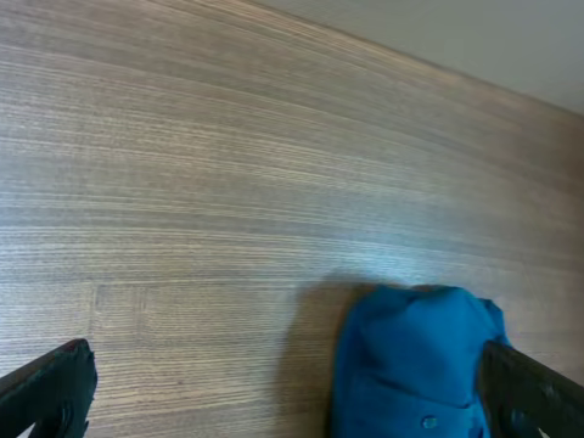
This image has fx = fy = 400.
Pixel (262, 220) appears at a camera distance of 0.376 m.
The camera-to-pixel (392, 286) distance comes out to 0.434 m.
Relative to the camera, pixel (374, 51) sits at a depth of 0.457 m.
